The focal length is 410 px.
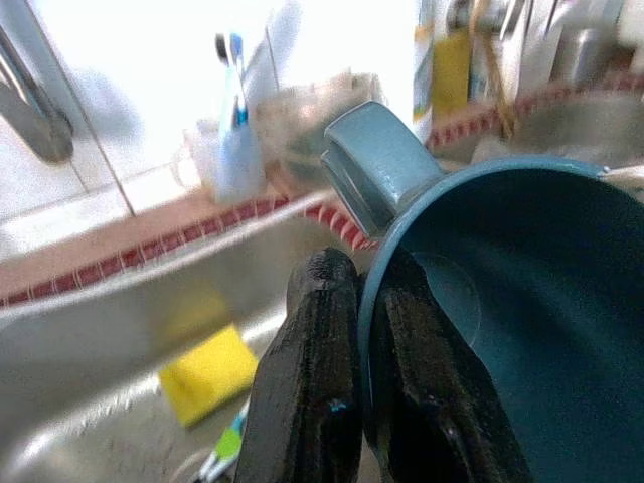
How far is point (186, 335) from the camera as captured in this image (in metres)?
0.428

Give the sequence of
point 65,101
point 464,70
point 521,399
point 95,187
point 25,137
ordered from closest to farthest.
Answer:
1. point 521,399
2. point 25,137
3. point 65,101
4. point 95,187
5. point 464,70

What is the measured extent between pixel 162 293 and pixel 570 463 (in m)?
0.358

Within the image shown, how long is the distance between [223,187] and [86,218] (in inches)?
5.76

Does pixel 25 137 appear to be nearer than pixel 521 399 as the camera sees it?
No

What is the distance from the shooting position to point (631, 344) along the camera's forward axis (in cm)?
10.0

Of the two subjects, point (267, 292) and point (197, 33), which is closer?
point (197, 33)

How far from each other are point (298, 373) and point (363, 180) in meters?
0.058

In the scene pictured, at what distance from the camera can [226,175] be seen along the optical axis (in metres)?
0.401

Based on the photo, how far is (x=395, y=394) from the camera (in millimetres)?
61

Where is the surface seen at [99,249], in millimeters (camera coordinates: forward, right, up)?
(394, -217, -9)

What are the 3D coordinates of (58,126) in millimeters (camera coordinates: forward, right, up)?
(325, -211, 92)

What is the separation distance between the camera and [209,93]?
1.355ft

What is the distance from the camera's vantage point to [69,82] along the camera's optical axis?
13.95 inches

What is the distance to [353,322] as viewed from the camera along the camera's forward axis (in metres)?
0.069

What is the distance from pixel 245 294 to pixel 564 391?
0.357 meters

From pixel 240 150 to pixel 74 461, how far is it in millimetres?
337

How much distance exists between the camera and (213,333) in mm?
445

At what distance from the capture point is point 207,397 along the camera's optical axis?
40.5cm

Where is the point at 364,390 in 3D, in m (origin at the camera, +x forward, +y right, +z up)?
(0.072, 0.008, -0.027)

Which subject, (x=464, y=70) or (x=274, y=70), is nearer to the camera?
(x=274, y=70)

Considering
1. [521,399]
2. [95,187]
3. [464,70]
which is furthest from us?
[464,70]

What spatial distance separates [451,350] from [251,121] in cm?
35.6
